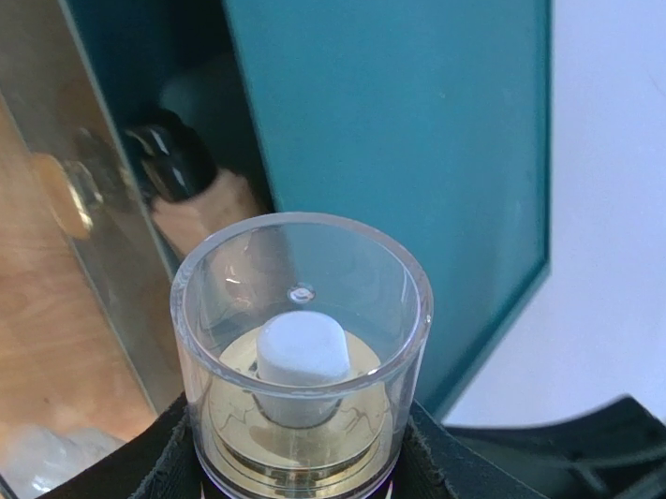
**Question:** Project the fingertip-to-black cap vector onto the approach axis: how long is it? Roughly is fine. Answer in a sentence.
**Answer:** I'd say 108 millimetres.

**Question:** How far do I shift left or right to line up with the black cap? Roughly is fine. Tell me briefly.
**Answer:** 43 millimetres left, roughly.

**Question:** Would you say the bottle is less than 100 millimetres from the gripper's fingertips? Return a boolean.
**Answer:** True

